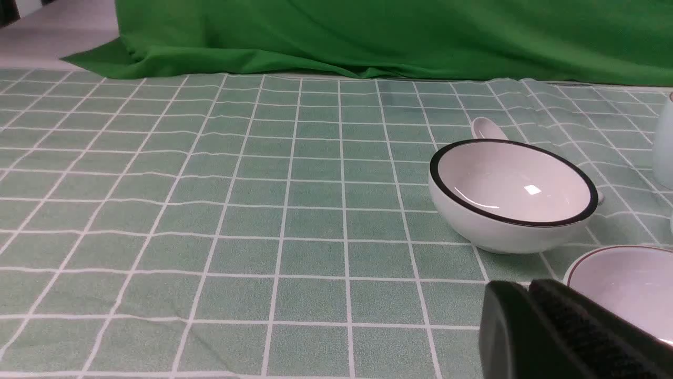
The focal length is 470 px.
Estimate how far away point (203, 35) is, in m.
0.59
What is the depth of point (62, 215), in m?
0.36
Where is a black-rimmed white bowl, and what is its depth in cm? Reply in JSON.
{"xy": [515, 198], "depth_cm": 36.1}
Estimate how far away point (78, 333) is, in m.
0.27
